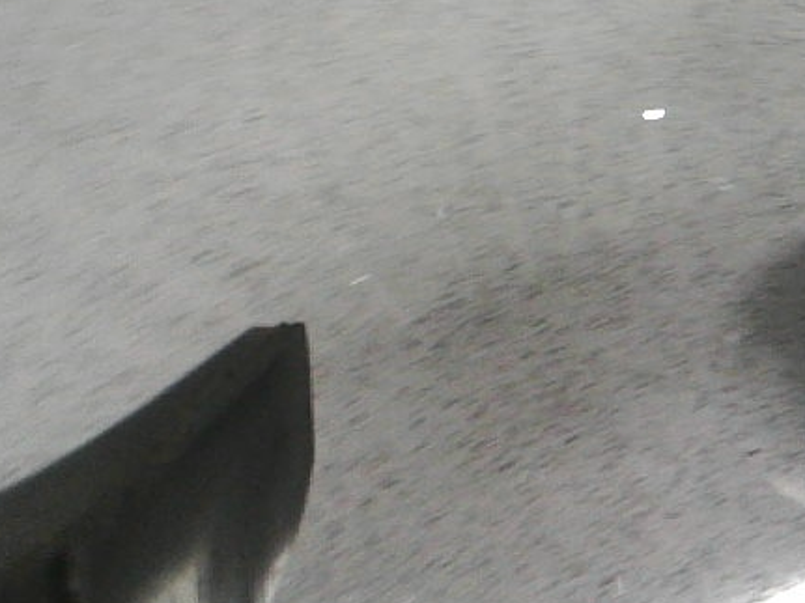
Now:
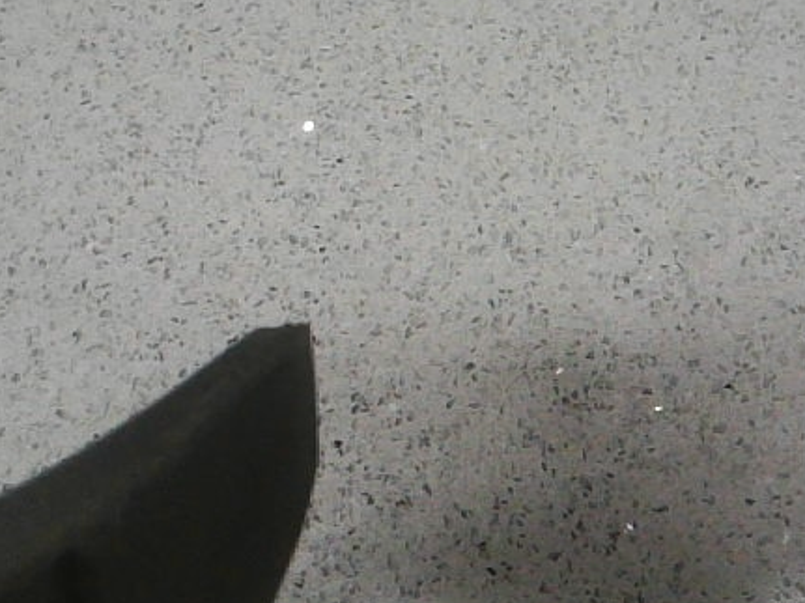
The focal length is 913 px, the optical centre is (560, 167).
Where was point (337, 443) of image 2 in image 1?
out of view
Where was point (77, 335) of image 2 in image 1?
out of view
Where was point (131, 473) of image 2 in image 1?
on the gripper
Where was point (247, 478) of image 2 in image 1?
on the gripper
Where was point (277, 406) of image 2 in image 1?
on the gripper
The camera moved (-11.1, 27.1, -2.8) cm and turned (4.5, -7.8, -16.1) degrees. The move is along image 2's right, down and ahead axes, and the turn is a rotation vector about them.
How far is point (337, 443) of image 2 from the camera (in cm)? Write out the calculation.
Match in image 1: out of view, so can't triangulate
Depth by eye ≈ 26.2 cm
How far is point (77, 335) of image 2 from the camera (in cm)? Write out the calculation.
Match in image 1: out of view, so can't triangulate
Depth by eye ≈ 27.8 cm
